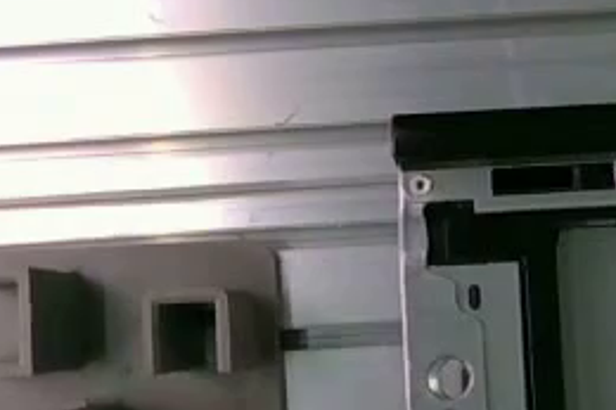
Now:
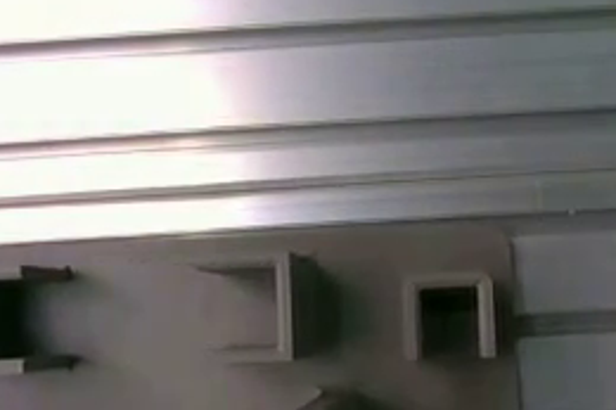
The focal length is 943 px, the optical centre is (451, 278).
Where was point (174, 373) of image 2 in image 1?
out of view
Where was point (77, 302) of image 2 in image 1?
out of view
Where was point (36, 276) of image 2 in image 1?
out of view
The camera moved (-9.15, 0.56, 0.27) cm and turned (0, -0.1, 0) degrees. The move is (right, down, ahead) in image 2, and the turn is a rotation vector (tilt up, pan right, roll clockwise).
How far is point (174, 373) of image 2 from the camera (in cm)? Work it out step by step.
Match in image 1: out of view, so can't triangulate
Estimated depth ~ 36.2 cm
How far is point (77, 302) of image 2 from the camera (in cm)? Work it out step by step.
Match in image 1: out of view, so can't triangulate
Estimated depth ~ 36.4 cm
